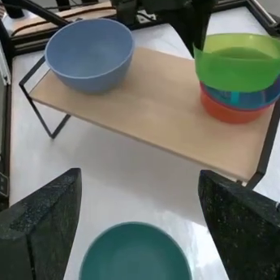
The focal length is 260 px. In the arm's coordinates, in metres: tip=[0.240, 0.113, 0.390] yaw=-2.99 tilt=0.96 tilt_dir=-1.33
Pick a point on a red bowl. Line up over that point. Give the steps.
Red bowl: at (232, 113)
Spot straight below the gripper: (154, 277)
Error right in the picture ≈ 0.130 m
Error up in the picture ≈ 0.193 m
Picture right, in the arm's axes = (cos(yaw), sin(yaw)) = (cos(-2.99), sin(-2.99)) = (-0.989, -0.151)
Picture up, in the arm's axes = (-sin(yaw), cos(yaw)) = (0.151, -0.989)
Move = error right × picture right + error up × picture up = 0.130 × (-0.989, -0.151) + 0.193 × (0.151, -0.989) = (-0.099, -0.211) m
New position = tip + move = (0.240, 0.113) + (-0.099, -0.211) = (0.141, -0.098) m
Length of the move = √((-0.099)² + (-0.211)²) = 0.233 m
Lined up before moving (within 0.02 m)? 0.233 ≥ 0.02, so no
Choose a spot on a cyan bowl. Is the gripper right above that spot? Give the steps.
Cyan bowl: at (265, 92)
Spot straight below the gripper: (154, 277)
Error right in the picture ≈ 0.171 m
Error up in the picture ≈ 0.208 m
Picture right, in the arm's axes = (cos(yaw), sin(yaw)) = (cos(-2.99), sin(-2.99)) = (-0.989, -0.151)
Picture up, in the arm's axes = (-sin(yaw), cos(yaw)) = (0.151, -0.989)
Move = error right × picture right + error up × picture up = 0.171 × (-0.989, -0.151) + 0.208 × (0.151, -0.989) = (-0.138, -0.232) m
New position = tip + move = (0.240, 0.113) + (-0.138, -0.232) = (0.102, -0.119) m
Length of the move = √((-0.138)² + (-0.232)²) = 0.270 m
Lined up (within 0.02 m)? 0.270 ≥ 0.02, so no
